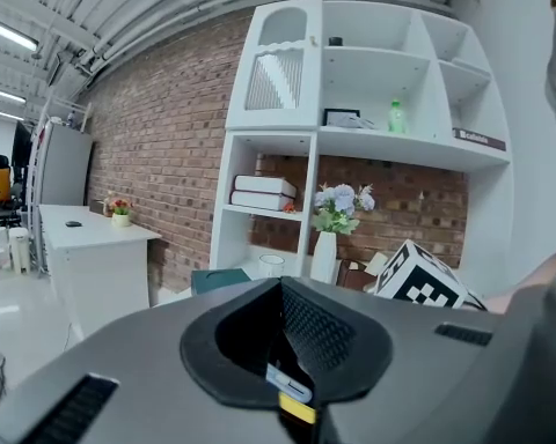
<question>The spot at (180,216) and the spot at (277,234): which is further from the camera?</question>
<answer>the spot at (180,216)</answer>
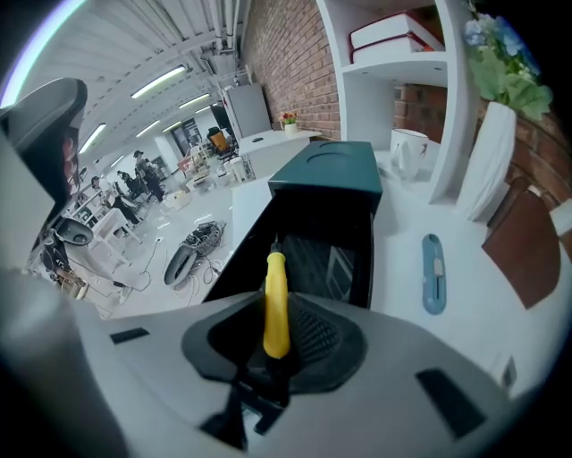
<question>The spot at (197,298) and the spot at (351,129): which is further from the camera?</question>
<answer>the spot at (197,298)</answer>
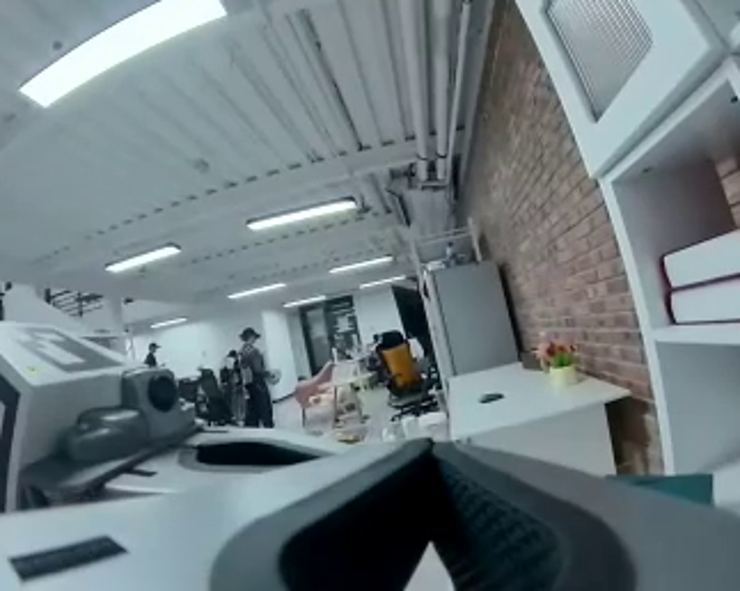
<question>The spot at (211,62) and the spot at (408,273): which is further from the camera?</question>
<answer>the spot at (408,273)</answer>
